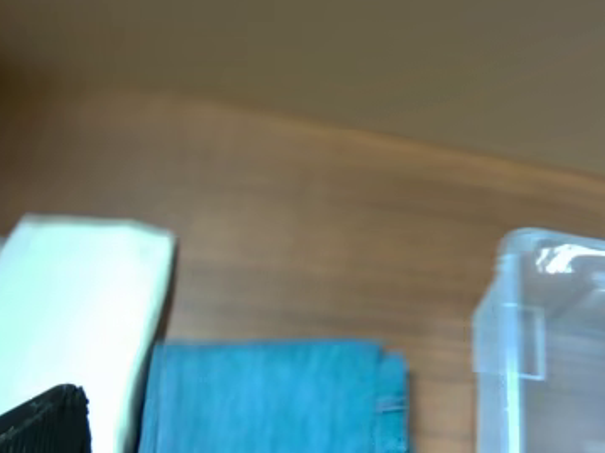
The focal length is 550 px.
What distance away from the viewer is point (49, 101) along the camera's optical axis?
26.57 inches

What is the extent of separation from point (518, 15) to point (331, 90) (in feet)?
0.713

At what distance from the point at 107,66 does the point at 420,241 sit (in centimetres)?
41.4

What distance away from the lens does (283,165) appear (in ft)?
2.094

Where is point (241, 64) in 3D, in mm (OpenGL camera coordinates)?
(-65, 177, -605)

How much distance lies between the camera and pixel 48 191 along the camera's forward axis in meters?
0.616

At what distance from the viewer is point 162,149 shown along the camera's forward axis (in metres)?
0.645

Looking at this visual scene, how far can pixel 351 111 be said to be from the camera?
2.095 ft

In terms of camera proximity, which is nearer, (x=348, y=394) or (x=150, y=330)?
(x=348, y=394)

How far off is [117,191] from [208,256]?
0.130 meters

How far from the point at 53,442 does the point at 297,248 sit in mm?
499

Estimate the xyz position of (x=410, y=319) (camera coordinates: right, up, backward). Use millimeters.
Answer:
(111, -94, -551)

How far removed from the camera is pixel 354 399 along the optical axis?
1.521ft

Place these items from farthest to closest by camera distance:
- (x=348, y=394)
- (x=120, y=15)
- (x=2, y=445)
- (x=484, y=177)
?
1. (x=484, y=177)
2. (x=120, y=15)
3. (x=348, y=394)
4. (x=2, y=445)

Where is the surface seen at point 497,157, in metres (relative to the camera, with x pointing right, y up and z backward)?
(0.241, 0.085, -0.652)

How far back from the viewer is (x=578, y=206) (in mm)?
621

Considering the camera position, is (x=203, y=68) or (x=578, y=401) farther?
(x=203, y=68)

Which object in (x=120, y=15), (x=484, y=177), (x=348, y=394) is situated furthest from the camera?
(x=484, y=177)

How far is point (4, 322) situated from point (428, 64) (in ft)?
1.519

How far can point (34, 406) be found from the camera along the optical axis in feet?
0.283

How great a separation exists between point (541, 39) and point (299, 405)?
1.302ft

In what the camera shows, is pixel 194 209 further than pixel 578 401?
Yes

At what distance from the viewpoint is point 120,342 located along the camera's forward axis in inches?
19.77
